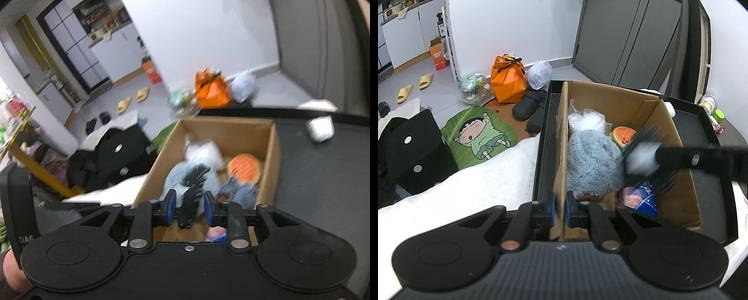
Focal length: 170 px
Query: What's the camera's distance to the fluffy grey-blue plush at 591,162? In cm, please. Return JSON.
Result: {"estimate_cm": 18.3}
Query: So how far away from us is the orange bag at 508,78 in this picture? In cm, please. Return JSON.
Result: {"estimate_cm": 87.4}
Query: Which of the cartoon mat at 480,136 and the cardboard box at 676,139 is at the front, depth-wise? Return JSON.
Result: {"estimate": "cardboard box"}
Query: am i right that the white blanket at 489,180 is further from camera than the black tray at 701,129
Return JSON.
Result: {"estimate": false}
